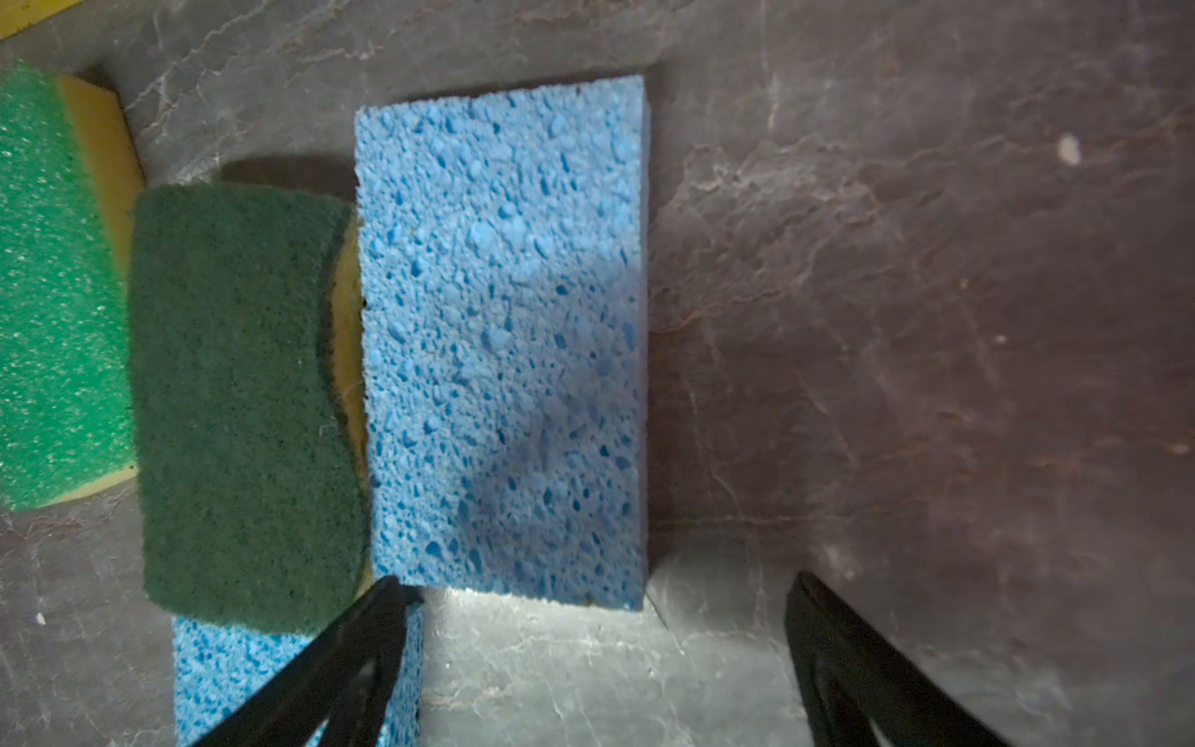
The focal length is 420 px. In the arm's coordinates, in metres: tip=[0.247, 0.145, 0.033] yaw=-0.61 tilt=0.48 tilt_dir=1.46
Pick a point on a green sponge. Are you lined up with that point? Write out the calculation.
Green sponge: pixel (255, 509)
Going straight down, the gripper lands at: (594, 578)
Error right in the image ≈ -0.089 m
Error up in the image ≈ 0.014 m
Image right, in the arm's axes = (cos(yaw), sin(yaw)) = (cos(-0.61), sin(-0.61)) = (0.820, -0.573)
Image up, in the arm's axes = (-sin(yaw), cos(yaw)) = (0.573, 0.820)
Move = error right × image right + error up × image up = -0.089 × (0.820, -0.573) + 0.014 × (0.573, 0.820) = (-0.065, 0.062) m
New position = tip + move = (0.247, 0.145) + (-0.065, 0.062) = (0.182, 0.207) m
Distance to move = √((-0.065)² + 0.062²) = 0.090 m
Lined up (within 0.02 m)? 0.090 ≥ 0.02, so no
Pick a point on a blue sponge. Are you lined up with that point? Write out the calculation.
Blue sponge: pixel (500, 198)
Going straight down, the gripper lands at: (594, 578)
Error right in the image ≈ -0.023 m
Error up in the image ≈ 0.087 m
Image right, in the arm's axes = (cos(yaw), sin(yaw)) = (cos(-0.61), sin(-0.61)) = (0.820, -0.573)
Image up, in the arm's axes = (-sin(yaw), cos(yaw)) = (0.573, 0.820)
Move = error right × image right + error up × image up = -0.023 × (0.820, -0.573) + 0.087 × (0.573, 0.820) = (0.031, 0.085) m
New position = tip + move = (0.247, 0.145) + (0.031, 0.085) = (0.278, 0.230) m
Distance to move = √(0.031² + 0.085²) = 0.090 m
Lined up (within 0.02 m)? 0.090 ≥ 0.02, so no
